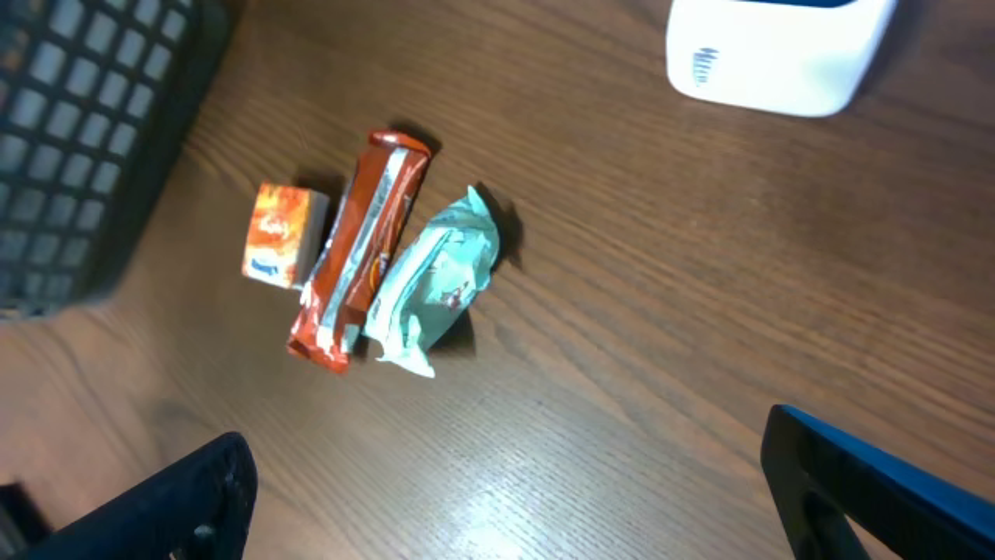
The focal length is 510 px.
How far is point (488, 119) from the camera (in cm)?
34.5
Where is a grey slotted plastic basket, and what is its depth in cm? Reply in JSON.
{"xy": [109, 61], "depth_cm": 39.0}
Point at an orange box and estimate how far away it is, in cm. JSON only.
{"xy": [291, 207], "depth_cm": 36.5}
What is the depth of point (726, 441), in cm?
26.3
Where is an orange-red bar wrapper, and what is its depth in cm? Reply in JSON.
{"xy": [353, 262], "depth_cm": 34.3}
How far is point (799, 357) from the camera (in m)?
0.26
